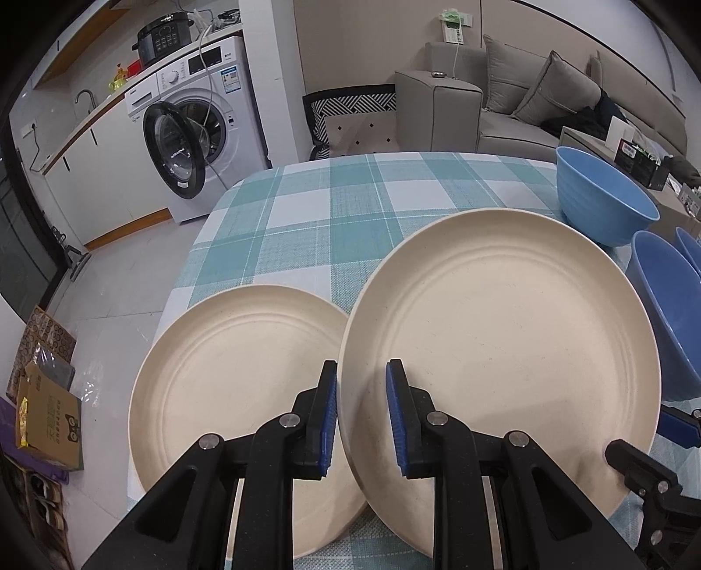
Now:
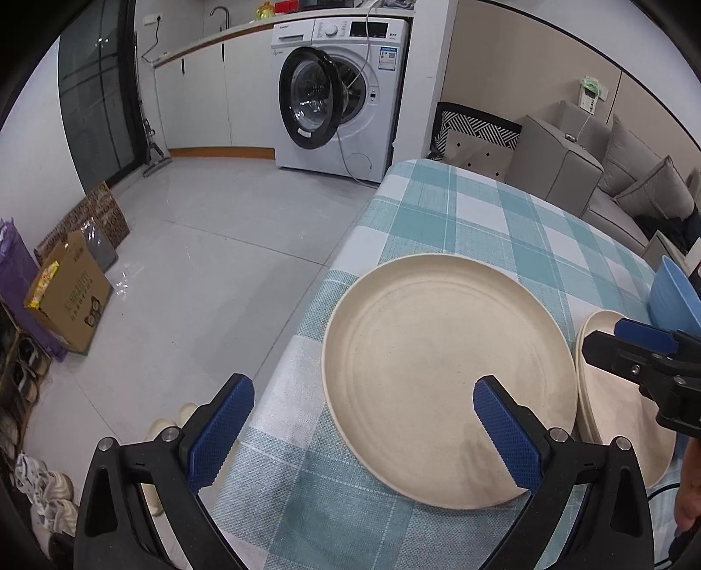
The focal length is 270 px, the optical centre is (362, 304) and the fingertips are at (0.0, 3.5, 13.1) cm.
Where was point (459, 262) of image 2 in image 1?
[222, 298]
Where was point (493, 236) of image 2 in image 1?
[307, 230]
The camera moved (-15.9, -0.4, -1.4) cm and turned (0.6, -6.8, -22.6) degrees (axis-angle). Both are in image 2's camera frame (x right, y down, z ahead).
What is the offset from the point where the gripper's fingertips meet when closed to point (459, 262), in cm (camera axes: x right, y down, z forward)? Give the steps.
Same point in image 1: (222, 298)
Lens distortion: large, but it has little effect on this depth
Without the rotation = (222, 298) rotated by (-0.6, 6.8, 22.6) degrees = (271, 256)
Disparity in x = 271 − 459 = -188 px
Pixels from centre = 271 − 362 = -91 px
Depth = (focal length × move right − pixels from centre × move ahead) / disparity = (270 × (-15.9) − (-91) × (-1.4)) / (-188) = (-4293 − 127.4) / (-188) = -4420.4 / (-188) = 23.5 cm
Right of the camera ≈ 9.0 cm
Down from the camera ≈ -3.8 cm
Offset = (right, down, depth) − fingertips = (9.0, -3.8, 23.5) − (0.0, 3.5, 13.1) = (9.0, -7.3, 10.4) cm
Is that point where the fingertips would close? no
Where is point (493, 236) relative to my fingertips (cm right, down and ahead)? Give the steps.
Same point in image 1: (307, 230)
Lens distortion: too large to triangulate
Depth by eye ≈ 30.5 cm
Right of the camera ≈ 16.6 cm
Down from the camera ≈ -8.5 cm
Offset = (right, down, depth) − fingertips = (16.6, -8.5, 30.5) − (0.0, 3.5, 13.1) = (16.6, -12.0, 17.4) cm
Is that point where the fingertips would close? no
